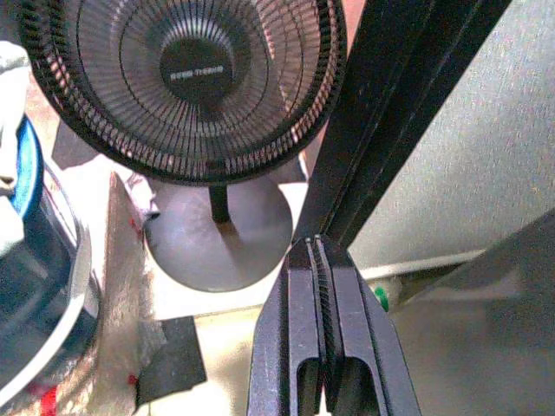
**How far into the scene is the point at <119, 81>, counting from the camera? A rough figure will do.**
Around 41cm

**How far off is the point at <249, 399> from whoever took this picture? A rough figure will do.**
Around 6cm

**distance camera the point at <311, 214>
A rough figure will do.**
Around 67cm

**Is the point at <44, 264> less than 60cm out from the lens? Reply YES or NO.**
YES

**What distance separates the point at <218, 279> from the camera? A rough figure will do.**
Around 76cm

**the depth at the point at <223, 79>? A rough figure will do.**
Around 42cm

